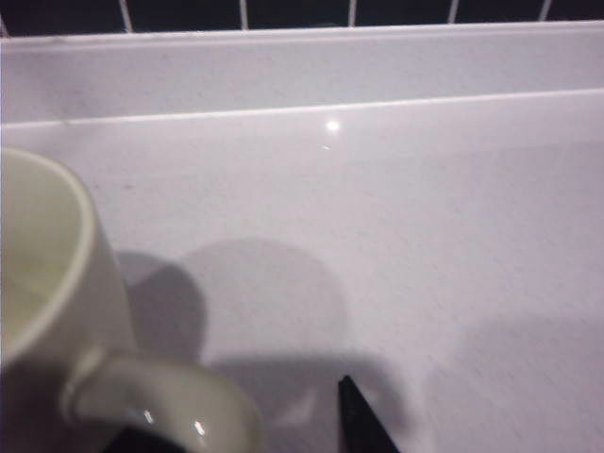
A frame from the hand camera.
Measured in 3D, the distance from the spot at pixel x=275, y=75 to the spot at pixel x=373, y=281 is 183 mm.
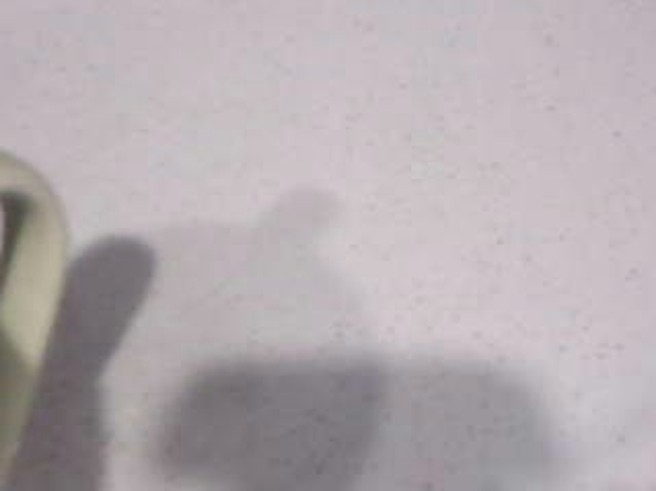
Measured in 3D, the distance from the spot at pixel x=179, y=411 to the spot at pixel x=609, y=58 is 151 mm.
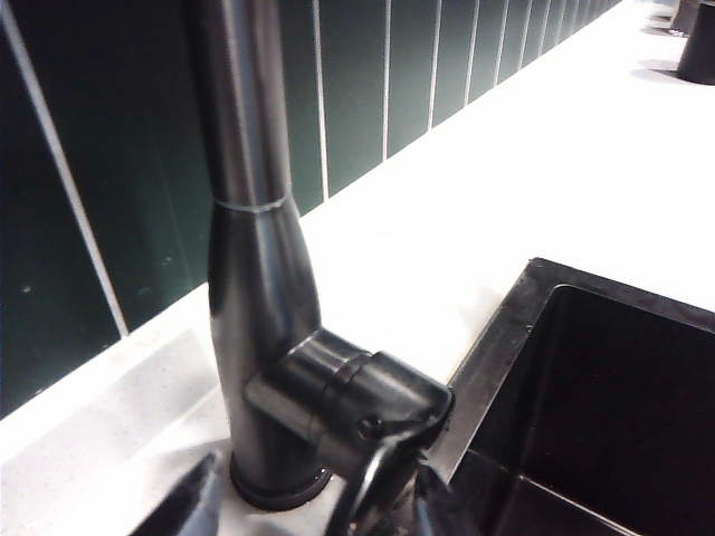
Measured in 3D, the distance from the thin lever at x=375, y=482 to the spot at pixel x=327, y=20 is 244 mm.
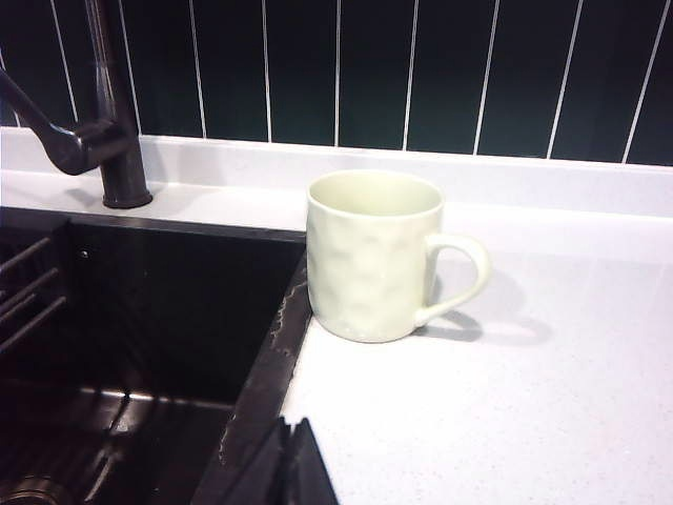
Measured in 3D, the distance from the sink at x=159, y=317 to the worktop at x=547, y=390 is 371 mm.
